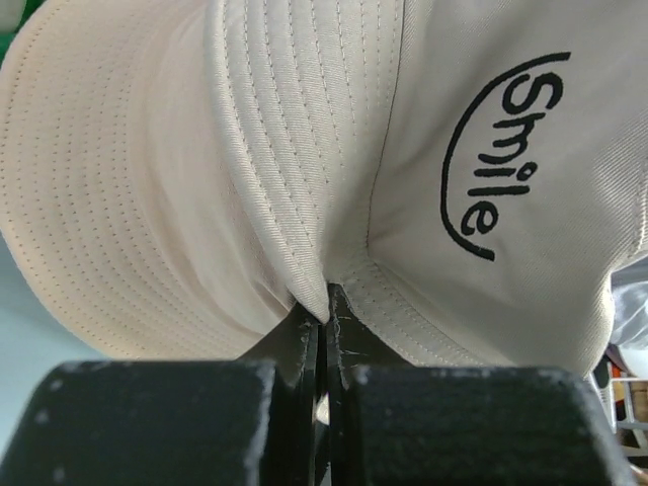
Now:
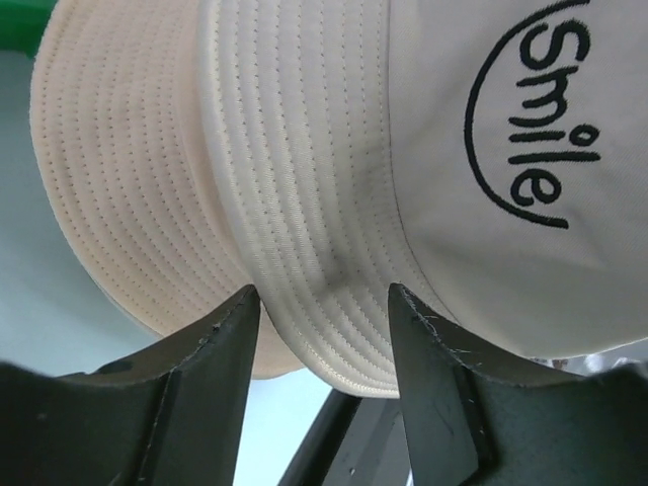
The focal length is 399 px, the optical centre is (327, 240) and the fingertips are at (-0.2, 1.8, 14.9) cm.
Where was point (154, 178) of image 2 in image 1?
[121, 251]
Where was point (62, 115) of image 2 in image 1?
[23, 197]
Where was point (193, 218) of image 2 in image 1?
[166, 282]
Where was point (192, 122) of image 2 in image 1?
[150, 194]
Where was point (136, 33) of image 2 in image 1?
[84, 95]
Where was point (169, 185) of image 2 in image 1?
[137, 256]
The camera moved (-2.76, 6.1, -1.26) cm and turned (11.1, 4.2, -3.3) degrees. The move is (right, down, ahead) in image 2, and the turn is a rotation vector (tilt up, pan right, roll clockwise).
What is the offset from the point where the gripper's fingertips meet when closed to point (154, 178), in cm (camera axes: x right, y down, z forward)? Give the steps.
In image 1: (121, 251)
Lens distortion: small
With the camera's turn undone = (121, 251) rotated by (-11.1, -4.2, 3.3) degrees = (75, 318)
Shift in y = 318 − 178 = 140 px
Pixels from centre = 318 − 240 = 78 px
Depth = (focal length × move down − pixels from centre × move ahead) / shift = (399 × 6.1 − 78 × (-1.26)) / 140 = (2433.9 − (-98.28)) / 140 = 2532.18 / 140 = 18.1 cm
Right of the camera = (x − centre x) × depth / focal length = (154 − 327) × 18.1 / 399 = -7.8 cm
Down from the camera = (y − centre y) × depth / focal length = (178 − 240) × 18.1 / 399 = -2.8 cm
Offset = (right, down, depth) − fingertips = (-7.8, -2.8, 18.1) − (-0.2, 1.8, 14.9) = (-7.6, -4.6, 3.2) cm
Between the fingers? no
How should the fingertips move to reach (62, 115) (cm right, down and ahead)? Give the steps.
In image 1: (23, 197)
Lens distortion: small
With the camera's turn undone = (23, 197) rotated by (-11.1, -4.2, 3.3) degrees = (-23, 255)
Shift in y = 255 − 115 = 140 px
Pixels from centre = 255 − 240 = 15 px
Depth = (focal length × move down − pixels from centre × move ahead) / shift = (399 × 6.1 − 15 × (-1.26)) / 140 = (2433.9 − (-18.9)) / 140 = 2452.8 / 140 = 17.5 cm
Right of the camera = (x − centre x) × depth / focal length = (62 − 327) × 17.5 / 399 = -11.6 cm
Down from the camera = (y − centre y) × depth / focal length = (115 − 240) × 17.5 / 399 = -5.5 cm
Offset = (right, down, depth) − fingertips = (-11.6, -5.5, 17.5) − (-0.2, 1.8, 14.9) = (-11.4, -7.3, 2.6) cm
Between the fingers? no
